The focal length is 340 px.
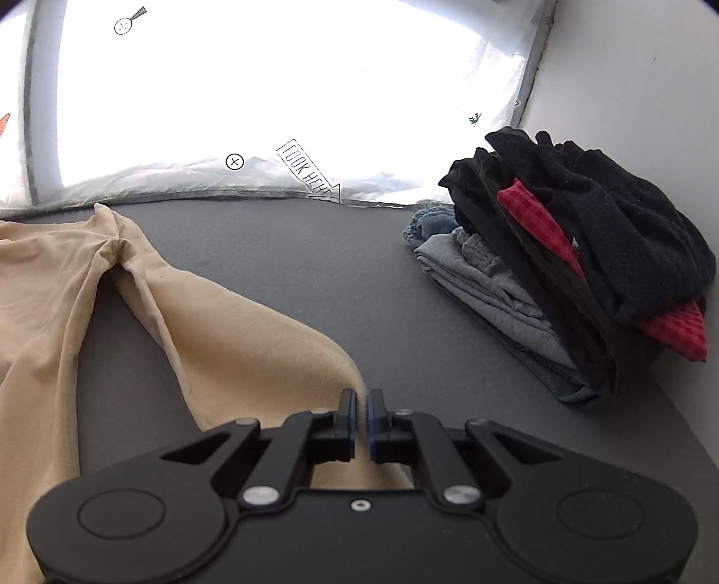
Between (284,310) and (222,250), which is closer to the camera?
(284,310)

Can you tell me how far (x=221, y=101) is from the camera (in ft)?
1.383

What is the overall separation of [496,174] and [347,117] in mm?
285

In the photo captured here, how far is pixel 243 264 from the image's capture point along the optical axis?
0.365 metres

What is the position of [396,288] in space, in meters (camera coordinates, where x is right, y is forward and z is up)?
(0.042, 0.389, 0.004)

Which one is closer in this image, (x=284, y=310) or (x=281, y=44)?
(x=284, y=310)

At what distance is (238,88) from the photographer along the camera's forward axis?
416 mm

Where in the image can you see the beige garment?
(247, 333)

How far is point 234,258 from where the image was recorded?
369 millimetres

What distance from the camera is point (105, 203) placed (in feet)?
1.359

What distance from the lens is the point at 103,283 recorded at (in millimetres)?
269

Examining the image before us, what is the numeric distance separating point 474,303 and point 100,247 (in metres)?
0.376

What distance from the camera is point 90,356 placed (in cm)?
21.6

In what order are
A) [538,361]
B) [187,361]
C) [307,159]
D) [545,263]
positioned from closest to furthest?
[187,361], [545,263], [538,361], [307,159]

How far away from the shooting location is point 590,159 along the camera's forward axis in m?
0.293

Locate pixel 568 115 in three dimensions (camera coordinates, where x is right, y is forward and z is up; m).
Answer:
(0.364, 0.465, 0.318)

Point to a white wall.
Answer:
[634, 85]

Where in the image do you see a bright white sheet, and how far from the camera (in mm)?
(265, 85), 428 mm

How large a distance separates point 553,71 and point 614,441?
0.621 meters

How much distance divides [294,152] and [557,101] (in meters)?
0.482
